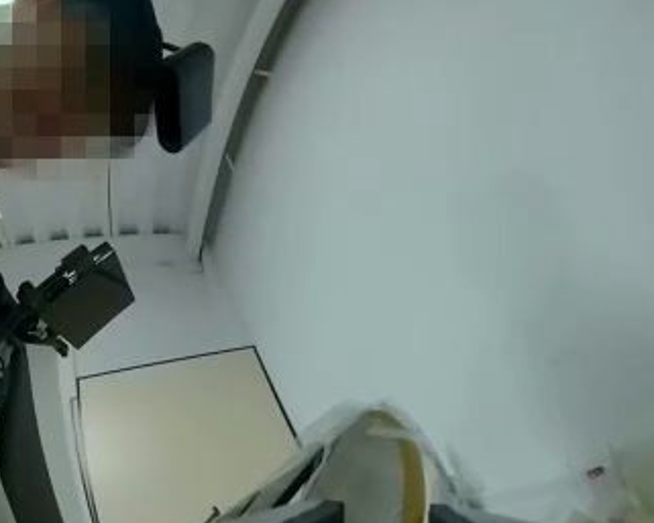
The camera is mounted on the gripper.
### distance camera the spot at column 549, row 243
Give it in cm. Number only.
46.7

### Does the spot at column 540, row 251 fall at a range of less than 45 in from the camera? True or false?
true

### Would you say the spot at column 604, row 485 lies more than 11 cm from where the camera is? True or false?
true

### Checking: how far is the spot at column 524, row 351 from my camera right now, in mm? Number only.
480

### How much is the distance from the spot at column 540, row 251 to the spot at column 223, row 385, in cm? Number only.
146.7

